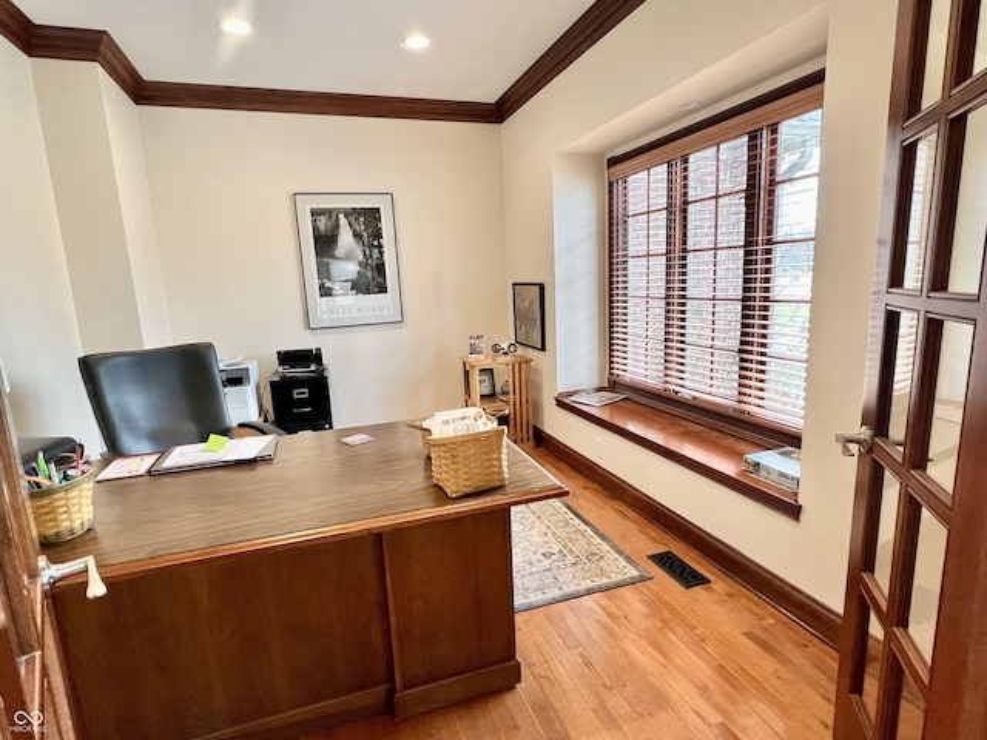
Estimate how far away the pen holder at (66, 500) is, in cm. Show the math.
Edges: (94, 466), (41, 543)
Physical span: about 22.1 cm
Span in the image = sqrt((94 - 41)^2 + (543 - 466)^2) = 93 px
Focal length: about 520 px
Depth = focal length * physical span / span in the image = 520 * 22.1 / 93 = 123.6 cm
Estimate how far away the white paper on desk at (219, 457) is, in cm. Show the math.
Edges: (157, 462), (276, 445)
Physical span: about 41.2 cm
Span in the image = sqrt((276 - 157)^2 + (462 - 445)^2) = 120 px
Depth = focal length * physical span / span in the image = 520 * 41.2 / 120 = 178.5 cm
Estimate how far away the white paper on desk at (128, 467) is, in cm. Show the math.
Edges: (96, 479), (160, 455)
Physical span: about 22.5 cm
Span in the image = sqrt((160 - 96)^2 + (479 - 455)^2) = 68 px
Depth = focal length * physical span / span in the image = 520 * 22.5 / 68 = 172.1 cm
